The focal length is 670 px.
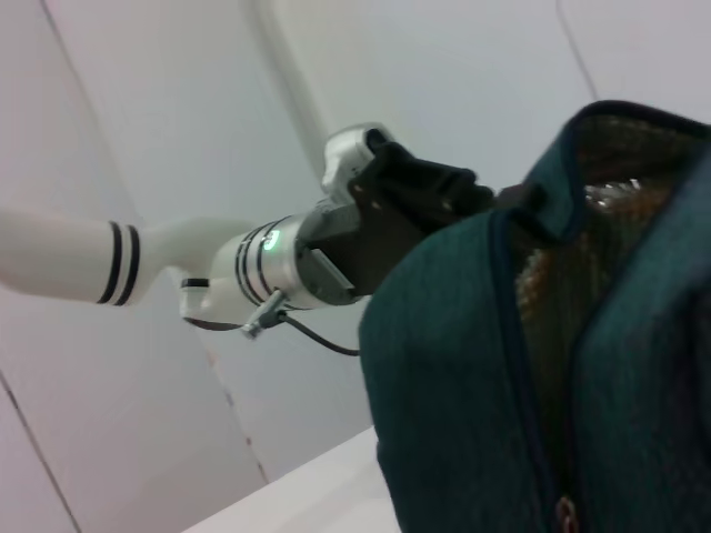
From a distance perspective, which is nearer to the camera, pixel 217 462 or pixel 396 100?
pixel 396 100

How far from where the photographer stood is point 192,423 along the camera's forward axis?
147.7 cm

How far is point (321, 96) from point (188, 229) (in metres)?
0.872

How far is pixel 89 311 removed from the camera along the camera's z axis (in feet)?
4.695

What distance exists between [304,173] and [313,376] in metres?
0.449

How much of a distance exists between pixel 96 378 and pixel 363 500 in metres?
1.066

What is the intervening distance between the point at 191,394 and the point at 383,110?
2.581ft

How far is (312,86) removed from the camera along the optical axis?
4.252ft

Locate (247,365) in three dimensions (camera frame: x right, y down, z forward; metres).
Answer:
(-0.256, 0.213, 1.485)

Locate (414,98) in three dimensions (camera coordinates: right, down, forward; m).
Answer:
(0.074, -0.244, 0.961)

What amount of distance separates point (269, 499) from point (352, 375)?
2.898 feet

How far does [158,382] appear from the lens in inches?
57.62

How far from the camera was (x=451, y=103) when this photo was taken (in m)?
0.886

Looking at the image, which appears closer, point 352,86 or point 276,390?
point 352,86

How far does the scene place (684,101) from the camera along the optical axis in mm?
581

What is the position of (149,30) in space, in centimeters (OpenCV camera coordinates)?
(-44.0, -49.3, 139.9)

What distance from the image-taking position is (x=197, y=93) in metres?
1.411

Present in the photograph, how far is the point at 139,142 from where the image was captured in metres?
1.415

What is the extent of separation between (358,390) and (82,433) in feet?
1.916

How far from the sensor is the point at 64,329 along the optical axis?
4.646 ft

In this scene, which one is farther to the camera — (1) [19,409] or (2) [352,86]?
(1) [19,409]
